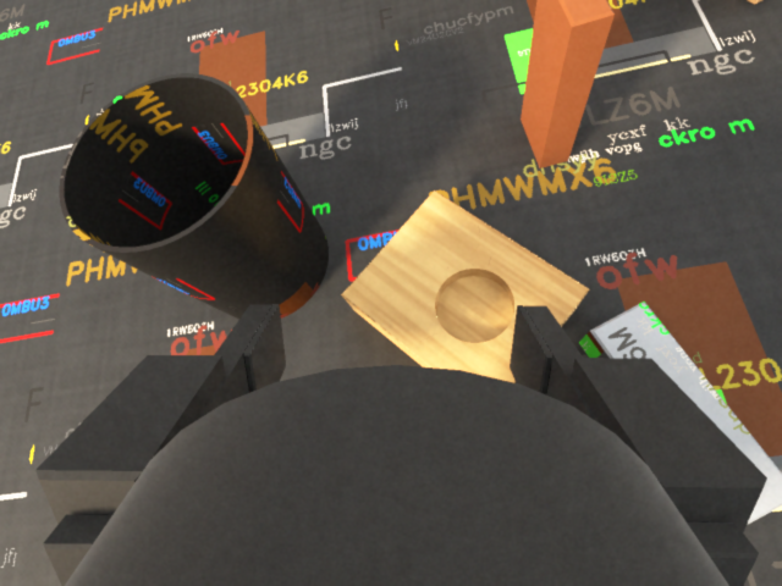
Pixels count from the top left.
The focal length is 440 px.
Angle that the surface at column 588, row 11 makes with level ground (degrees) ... 2
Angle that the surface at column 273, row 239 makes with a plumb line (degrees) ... 1
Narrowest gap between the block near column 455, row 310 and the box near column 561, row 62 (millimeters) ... 43
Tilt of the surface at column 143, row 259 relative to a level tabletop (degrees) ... 90
